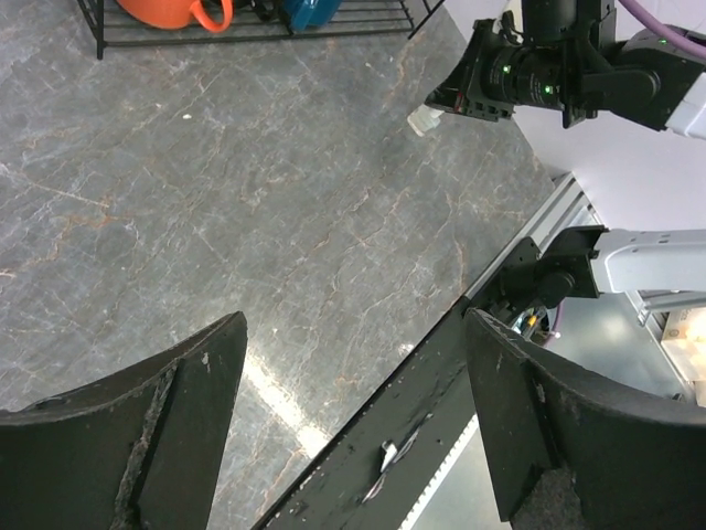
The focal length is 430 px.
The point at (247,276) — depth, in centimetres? 43.2
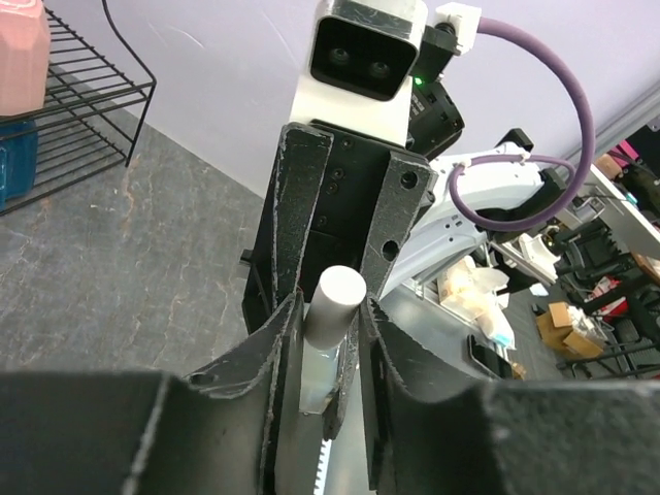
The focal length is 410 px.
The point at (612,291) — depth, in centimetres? 351.7
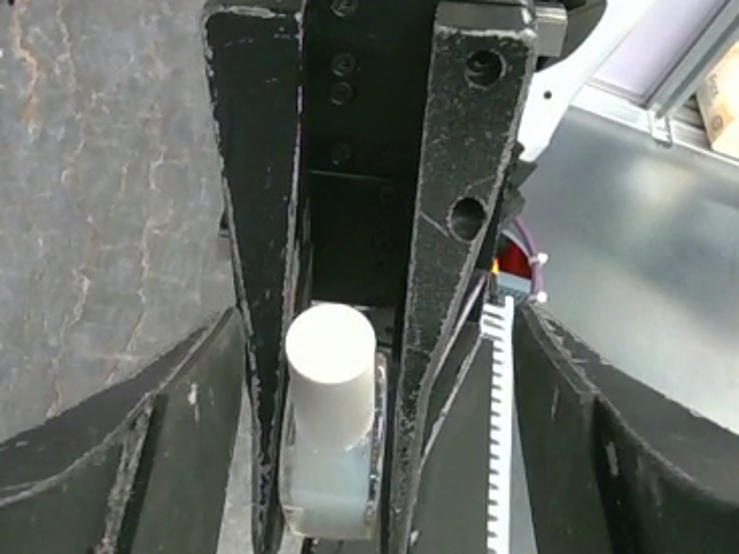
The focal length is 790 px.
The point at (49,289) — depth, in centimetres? 52.3
